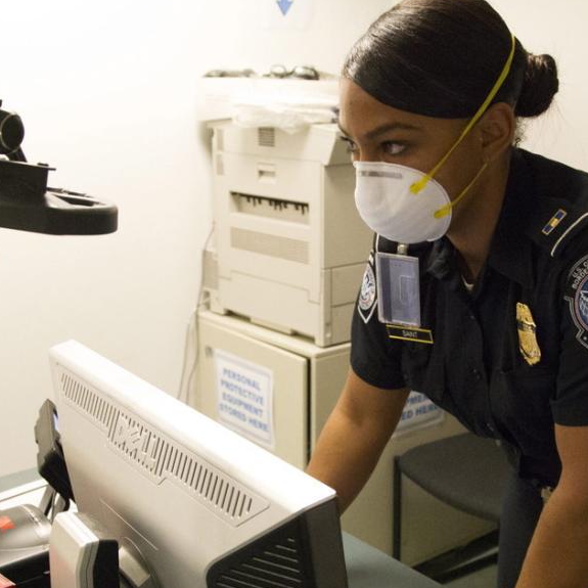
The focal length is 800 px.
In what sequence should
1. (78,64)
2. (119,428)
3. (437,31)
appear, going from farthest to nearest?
(78,64) → (437,31) → (119,428)

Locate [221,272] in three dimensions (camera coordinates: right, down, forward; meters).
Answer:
(-0.22, -0.07, 2.46)

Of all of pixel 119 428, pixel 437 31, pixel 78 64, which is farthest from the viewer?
pixel 78 64

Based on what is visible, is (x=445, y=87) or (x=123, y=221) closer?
(x=445, y=87)

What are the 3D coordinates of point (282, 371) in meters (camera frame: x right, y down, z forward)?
(-0.03, 0.22, 2.26)

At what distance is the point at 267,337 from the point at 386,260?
3.58ft

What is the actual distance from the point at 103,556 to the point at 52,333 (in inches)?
66.8

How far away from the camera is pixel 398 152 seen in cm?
109

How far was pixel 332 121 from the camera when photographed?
2.12 m

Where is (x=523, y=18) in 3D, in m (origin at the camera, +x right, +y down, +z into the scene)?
(0.71, -0.85, 2.47)

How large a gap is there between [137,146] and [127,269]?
0.37m

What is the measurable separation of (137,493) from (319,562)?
9.5 inches

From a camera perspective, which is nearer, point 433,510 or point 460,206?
point 460,206

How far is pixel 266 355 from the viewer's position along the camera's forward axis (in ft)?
7.57

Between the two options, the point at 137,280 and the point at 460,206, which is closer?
the point at 460,206

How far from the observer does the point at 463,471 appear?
87.5 inches

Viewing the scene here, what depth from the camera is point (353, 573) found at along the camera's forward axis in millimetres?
1251

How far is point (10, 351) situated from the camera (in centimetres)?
225

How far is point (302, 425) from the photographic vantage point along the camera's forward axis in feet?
7.35

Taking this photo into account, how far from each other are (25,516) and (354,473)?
1.65 ft

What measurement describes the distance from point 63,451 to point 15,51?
1.50 m

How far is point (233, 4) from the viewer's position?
2.48 meters

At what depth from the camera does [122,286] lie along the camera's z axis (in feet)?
7.98
